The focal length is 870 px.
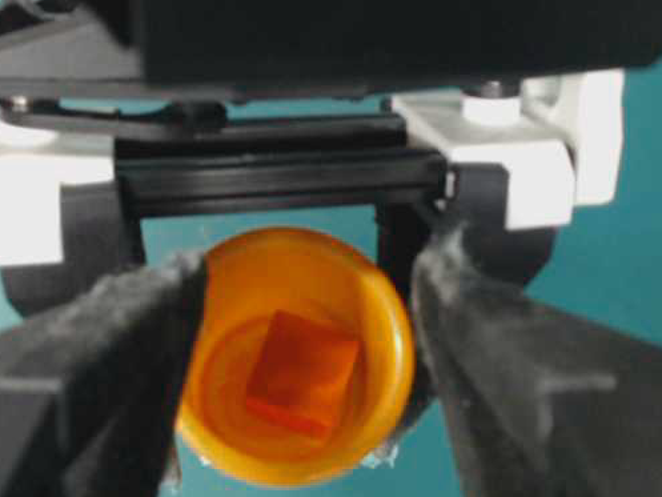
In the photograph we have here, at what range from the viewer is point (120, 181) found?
0.16 m

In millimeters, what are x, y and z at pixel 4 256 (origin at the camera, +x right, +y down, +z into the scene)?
(-59, 1, 155)

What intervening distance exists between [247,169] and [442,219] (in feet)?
0.13

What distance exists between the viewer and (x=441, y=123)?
0.597 ft

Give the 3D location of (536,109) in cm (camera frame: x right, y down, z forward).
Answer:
(4.4, -2.9, 18.4)

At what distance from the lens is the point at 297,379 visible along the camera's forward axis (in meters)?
0.19

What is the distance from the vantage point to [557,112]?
17.6 centimetres

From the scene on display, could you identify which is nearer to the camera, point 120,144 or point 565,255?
point 120,144

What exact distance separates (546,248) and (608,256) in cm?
16.3

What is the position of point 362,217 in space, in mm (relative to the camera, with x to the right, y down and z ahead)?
(12, -12, 328)

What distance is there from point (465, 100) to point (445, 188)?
0.92 inches

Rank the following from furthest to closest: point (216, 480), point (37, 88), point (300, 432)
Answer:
point (216, 480), point (300, 432), point (37, 88)

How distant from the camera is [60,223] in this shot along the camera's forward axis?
0.508 ft

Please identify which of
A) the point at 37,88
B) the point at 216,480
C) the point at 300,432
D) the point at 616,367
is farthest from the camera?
the point at 216,480

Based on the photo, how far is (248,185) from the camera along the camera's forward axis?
0.17m

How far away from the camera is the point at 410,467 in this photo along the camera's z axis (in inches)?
11.74

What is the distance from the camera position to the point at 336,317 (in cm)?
19.5

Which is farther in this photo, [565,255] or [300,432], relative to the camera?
[565,255]

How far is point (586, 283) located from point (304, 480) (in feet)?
0.64

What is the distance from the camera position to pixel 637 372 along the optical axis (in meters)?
0.09

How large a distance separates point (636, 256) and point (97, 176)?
235mm

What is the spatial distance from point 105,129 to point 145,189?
0.01 meters
